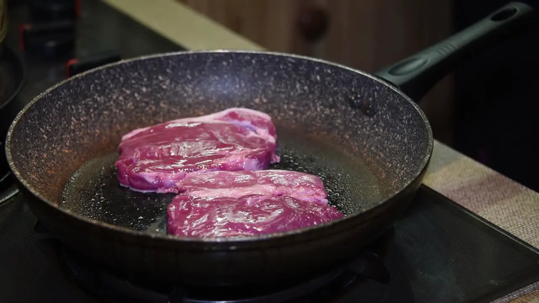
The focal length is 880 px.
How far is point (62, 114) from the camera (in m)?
0.737
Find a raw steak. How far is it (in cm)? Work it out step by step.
Location: (248, 204)
Opposite edges: (169, 209), (338, 211)
Size in the image = sqrt((338 - 169)^2 + (211 - 209)^2) = 169 px
Physical size: about 12.5 cm
Distance = focal length * physical size / size in the image = 880 * 12.5 / 169 = 65.1 cm
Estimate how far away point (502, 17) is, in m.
0.759
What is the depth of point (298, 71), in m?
0.801
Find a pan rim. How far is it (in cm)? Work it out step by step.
Location: (225, 240)
Opposite edges: (8, 159), (431, 152)
Size in the image = sqrt((431 - 8)^2 + (159 - 152)^2) = 423 px
Physical size: about 26.9 cm
Distance = focal length * physical size / size in the image = 880 * 26.9 / 423 = 56.0 cm
